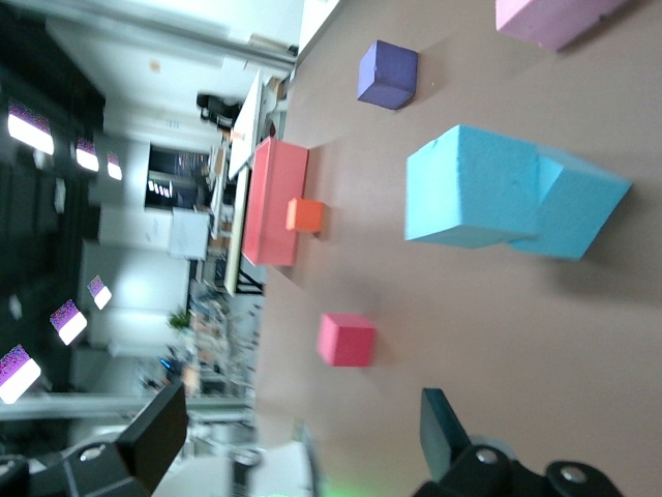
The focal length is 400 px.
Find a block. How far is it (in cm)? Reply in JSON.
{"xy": [389, 66], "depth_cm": 52.4}
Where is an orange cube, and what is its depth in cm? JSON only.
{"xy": [304, 212], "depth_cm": 85.1}
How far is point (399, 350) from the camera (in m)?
0.498
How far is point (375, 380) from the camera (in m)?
0.547
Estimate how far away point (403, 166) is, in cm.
54.6
